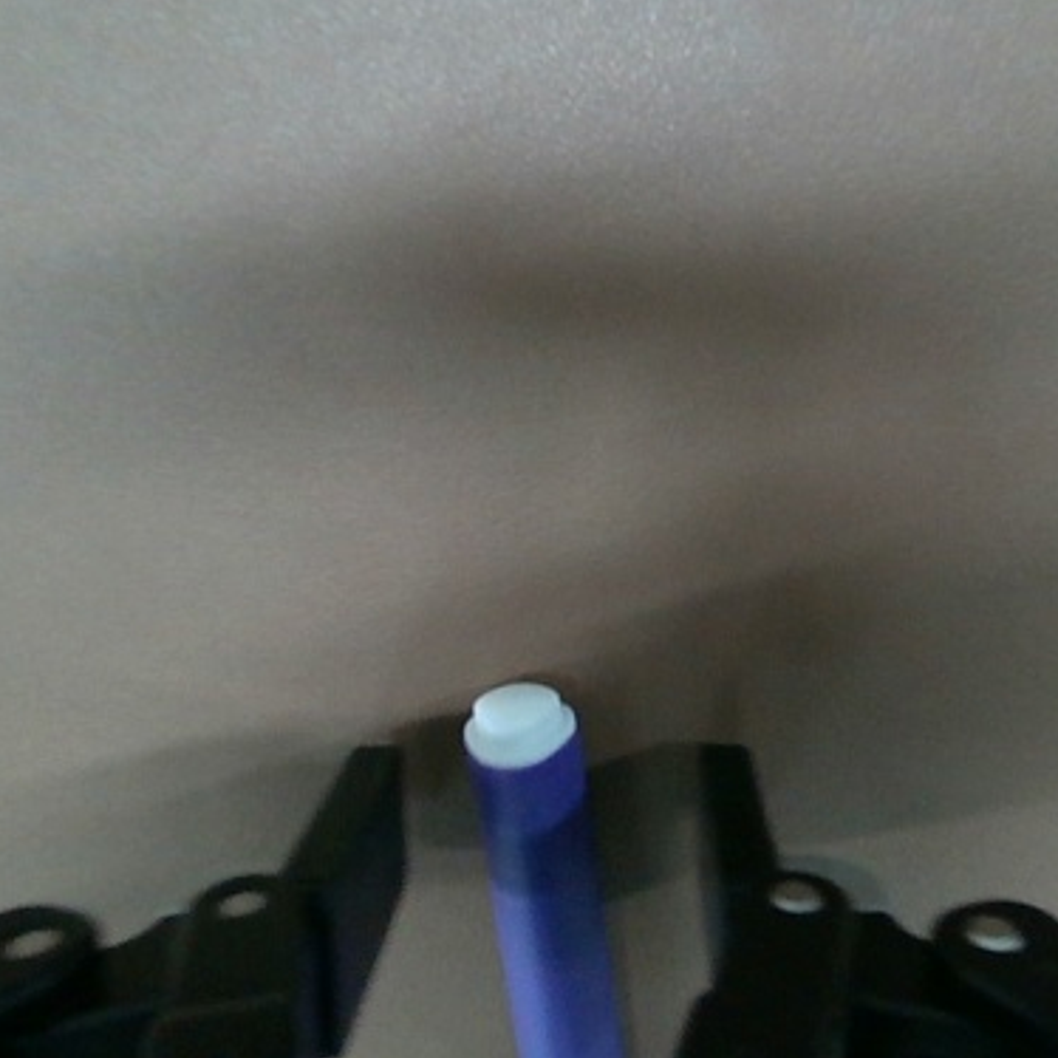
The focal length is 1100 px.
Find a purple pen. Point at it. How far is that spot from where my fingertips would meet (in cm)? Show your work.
Where the fingertips would meet: pixel (545, 808), depth ~ 16.4 cm
Purple pen: pixel (527, 762), depth ~ 14.4 cm
Forward = object depth - fingertip depth = 14.4 - 16.4 = -2.0 cm
Right of the fingertips ~ -0.1 cm
Down from the fingertips ~ -1.4 cm
Total distance = sqrt(forward**2 + right**2 + down**2) = sqrt((-2.0)**2 + (-0.1)**2 + (-1.4)**2) = 2.4 cm
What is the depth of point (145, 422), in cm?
14.3
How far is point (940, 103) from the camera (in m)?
0.133
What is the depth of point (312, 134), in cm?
13.5
